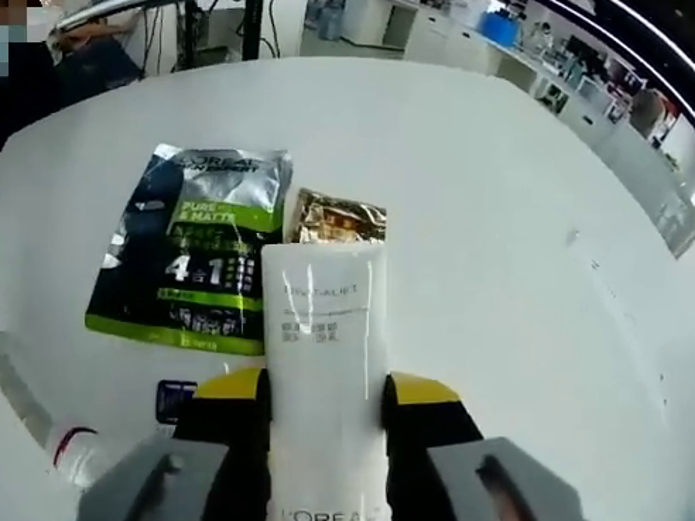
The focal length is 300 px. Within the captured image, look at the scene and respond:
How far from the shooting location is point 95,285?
0.13 metres

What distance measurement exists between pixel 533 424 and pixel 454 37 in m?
2.64

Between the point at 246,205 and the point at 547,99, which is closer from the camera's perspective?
the point at 246,205

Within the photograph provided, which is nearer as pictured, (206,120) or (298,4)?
(206,120)

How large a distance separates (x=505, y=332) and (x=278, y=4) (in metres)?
1.98

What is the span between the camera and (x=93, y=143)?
193 mm

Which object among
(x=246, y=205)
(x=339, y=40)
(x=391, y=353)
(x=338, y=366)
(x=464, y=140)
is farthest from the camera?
(x=339, y=40)

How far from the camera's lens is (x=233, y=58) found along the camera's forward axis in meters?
1.42

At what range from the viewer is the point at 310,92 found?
12.10 inches

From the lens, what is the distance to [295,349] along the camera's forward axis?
0.360 feet

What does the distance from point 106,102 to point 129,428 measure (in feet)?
1.18

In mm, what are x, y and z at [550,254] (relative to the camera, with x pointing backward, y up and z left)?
(-240, 2, -197)

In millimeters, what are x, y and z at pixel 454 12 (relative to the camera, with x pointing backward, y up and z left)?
(-1799, 2151, -986)

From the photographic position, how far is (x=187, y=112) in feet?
0.79

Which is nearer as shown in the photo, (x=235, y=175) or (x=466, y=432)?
(x=466, y=432)

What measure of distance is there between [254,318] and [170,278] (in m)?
0.06

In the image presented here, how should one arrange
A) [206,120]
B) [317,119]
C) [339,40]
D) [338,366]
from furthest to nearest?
1. [339,40]
2. [317,119]
3. [206,120]
4. [338,366]

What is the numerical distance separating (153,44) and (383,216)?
1.58m

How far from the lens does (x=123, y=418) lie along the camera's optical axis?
98 millimetres

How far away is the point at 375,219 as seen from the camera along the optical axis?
208 mm

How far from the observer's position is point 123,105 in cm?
23.5

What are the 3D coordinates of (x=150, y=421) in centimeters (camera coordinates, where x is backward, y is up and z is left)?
(-10.3, -7.9, 9.1)

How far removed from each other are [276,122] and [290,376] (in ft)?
0.78
